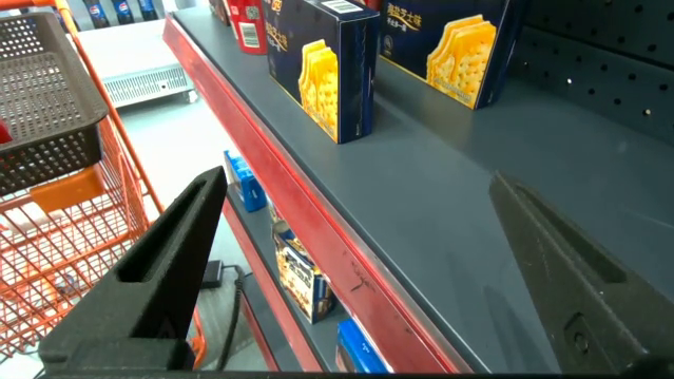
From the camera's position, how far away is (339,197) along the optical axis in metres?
0.248

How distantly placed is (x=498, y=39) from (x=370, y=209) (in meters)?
0.188

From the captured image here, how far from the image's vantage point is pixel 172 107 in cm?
170.6

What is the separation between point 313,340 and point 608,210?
0.400 meters

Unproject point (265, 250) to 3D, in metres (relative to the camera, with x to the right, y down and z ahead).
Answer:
(-0.122, 0.105, 0.590)

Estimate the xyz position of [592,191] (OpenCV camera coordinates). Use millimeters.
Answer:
(181, 1, 243)

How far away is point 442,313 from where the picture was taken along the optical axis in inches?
7.23

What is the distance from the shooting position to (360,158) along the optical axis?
11.08 inches

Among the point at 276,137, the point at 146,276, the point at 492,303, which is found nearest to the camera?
the point at 146,276

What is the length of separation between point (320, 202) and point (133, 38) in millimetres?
1753

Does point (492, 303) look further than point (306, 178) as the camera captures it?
No

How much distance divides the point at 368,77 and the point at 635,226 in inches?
8.15

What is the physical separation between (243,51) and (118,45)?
4.874ft

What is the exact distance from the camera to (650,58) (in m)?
0.279

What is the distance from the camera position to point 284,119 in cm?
32.5

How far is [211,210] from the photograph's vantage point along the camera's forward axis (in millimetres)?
104

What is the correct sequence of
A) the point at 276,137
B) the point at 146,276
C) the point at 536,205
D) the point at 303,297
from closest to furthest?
the point at 146,276
the point at 536,205
the point at 276,137
the point at 303,297

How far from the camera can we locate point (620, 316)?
0.222 ft

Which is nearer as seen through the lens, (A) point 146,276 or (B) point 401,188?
(A) point 146,276

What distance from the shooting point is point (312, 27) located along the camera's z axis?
0.856 feet

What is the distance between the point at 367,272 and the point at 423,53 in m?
0.249

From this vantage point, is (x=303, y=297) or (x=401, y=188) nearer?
(x=401, y=188)

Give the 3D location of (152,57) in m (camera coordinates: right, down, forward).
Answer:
(-0.825, -0.590, 1.539)
